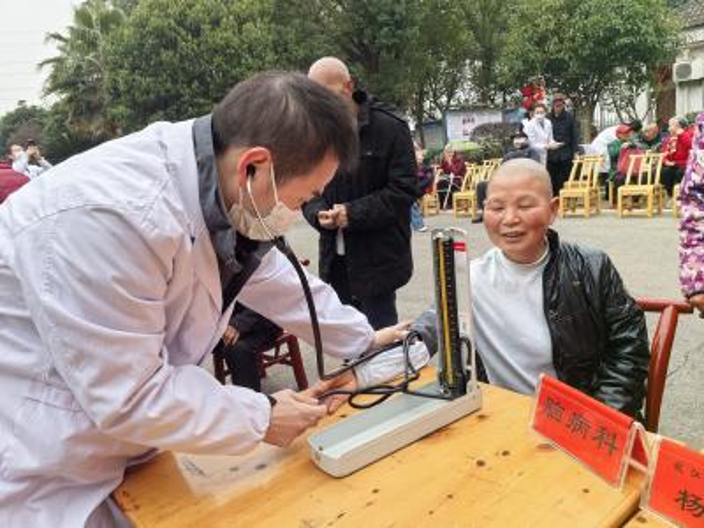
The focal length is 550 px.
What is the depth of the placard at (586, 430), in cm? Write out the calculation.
Opposite edges: (535, 405), (630, 455)
Physical size ≈ 17.7 cm
Size in pixels = √((630 − 535)² + (455 − 405)²) = 107 px
Depth = focal length × physical size ÷ size in pixels = 550 × 17.7 ÷ 107 = 91.0 cm
